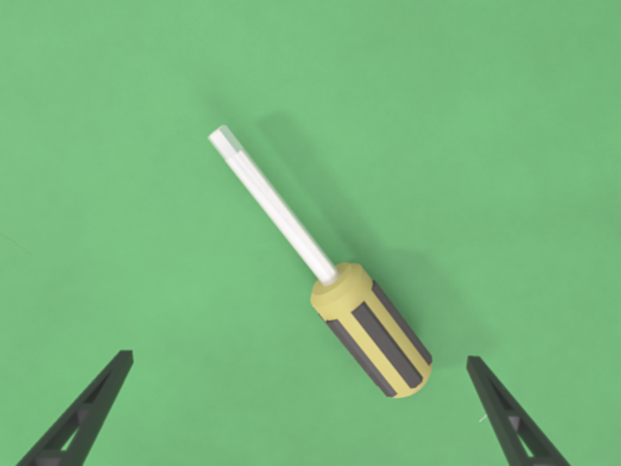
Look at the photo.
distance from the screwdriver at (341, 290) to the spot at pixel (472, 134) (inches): 2.9
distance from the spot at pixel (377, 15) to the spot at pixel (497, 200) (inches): 3.2
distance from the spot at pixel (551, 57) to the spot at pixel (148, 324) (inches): 7.4
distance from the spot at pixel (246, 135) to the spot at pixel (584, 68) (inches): 4.7
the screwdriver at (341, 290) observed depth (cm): 19.8
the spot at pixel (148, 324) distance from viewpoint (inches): 9.2
